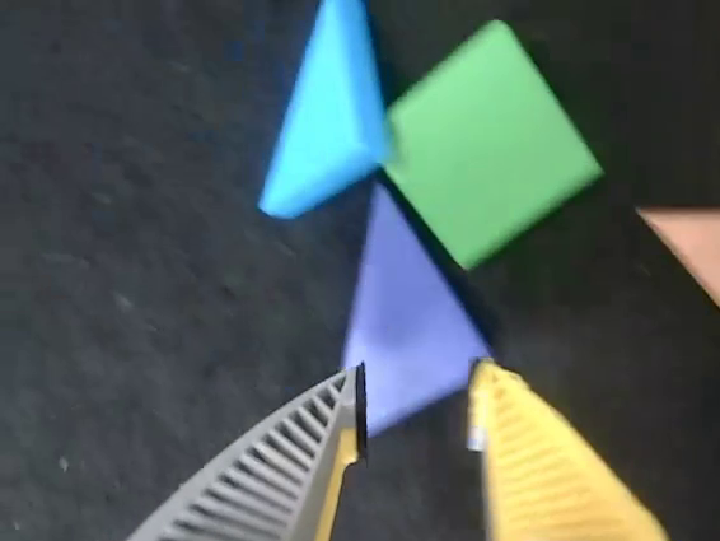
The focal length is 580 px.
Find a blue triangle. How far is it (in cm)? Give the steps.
Position in the image: (325, 116)
Edge pixels: (314, 206), (369, 29)
Size in pixels = sqrt((369 - 314)^2 + (206 - 29)^2) = 185 px
Real size ≈ 3.8 cm
Depth = focal length * real size / size in pixels = 580 * 3.8 / 185 = 11.9 cm
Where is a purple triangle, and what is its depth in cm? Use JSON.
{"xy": [407, 318], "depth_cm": 13.3}
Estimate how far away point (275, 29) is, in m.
0.12
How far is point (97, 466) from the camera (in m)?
0.16
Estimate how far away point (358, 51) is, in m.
0.12
